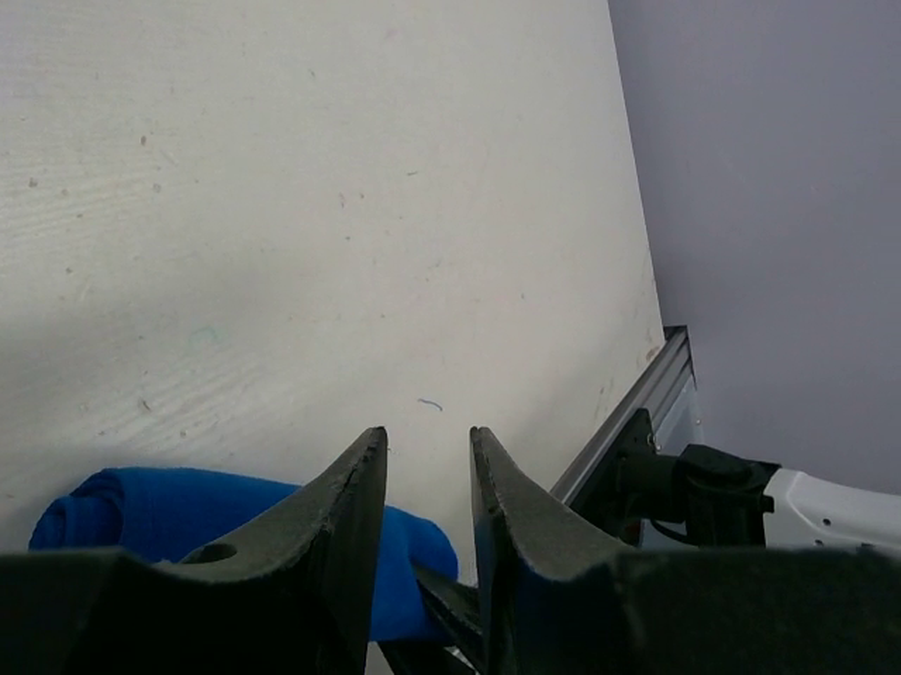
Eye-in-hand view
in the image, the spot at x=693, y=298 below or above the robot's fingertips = Above.
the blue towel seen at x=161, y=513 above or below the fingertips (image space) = Below.
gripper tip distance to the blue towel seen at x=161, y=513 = 4.1 inches.
